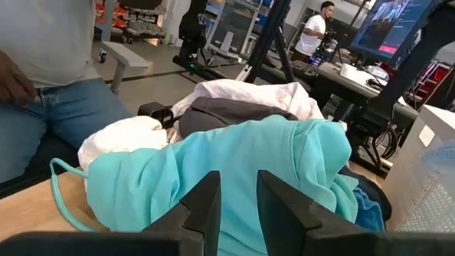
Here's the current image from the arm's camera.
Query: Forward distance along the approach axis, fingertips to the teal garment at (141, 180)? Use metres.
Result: 0.117
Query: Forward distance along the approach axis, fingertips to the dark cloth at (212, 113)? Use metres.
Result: 0.348
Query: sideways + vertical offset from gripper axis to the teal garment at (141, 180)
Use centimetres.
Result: 8.0 left, 6.7 down
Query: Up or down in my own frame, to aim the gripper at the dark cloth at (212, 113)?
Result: down
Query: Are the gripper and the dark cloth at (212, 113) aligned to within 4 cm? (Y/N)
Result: N.
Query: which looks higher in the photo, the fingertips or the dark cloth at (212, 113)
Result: The dark cloth at (212, 113).
